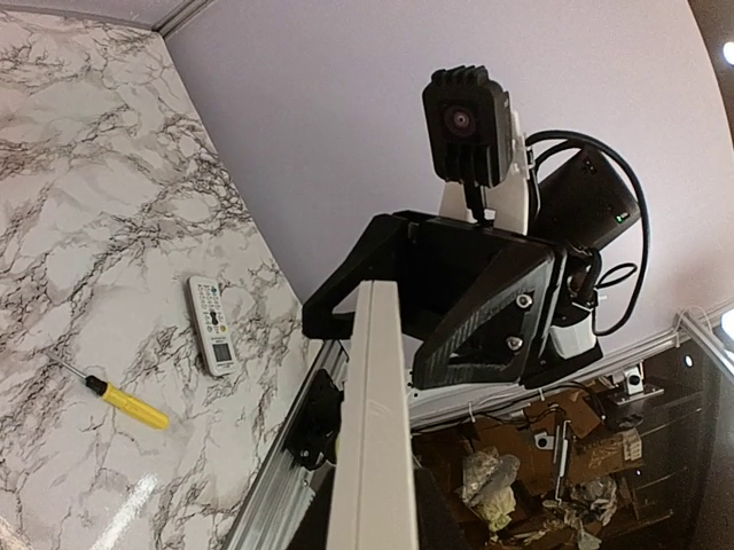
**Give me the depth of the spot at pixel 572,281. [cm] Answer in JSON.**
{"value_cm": 26.6}

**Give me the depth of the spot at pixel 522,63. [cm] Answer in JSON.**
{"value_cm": 54.6}

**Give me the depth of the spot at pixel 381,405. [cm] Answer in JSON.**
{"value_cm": 8.8}

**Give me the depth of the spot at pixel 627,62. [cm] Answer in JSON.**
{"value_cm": 50.4}

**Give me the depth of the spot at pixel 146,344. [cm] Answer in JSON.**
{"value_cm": 37.7}

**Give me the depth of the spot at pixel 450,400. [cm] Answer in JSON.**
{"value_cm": 83.1}

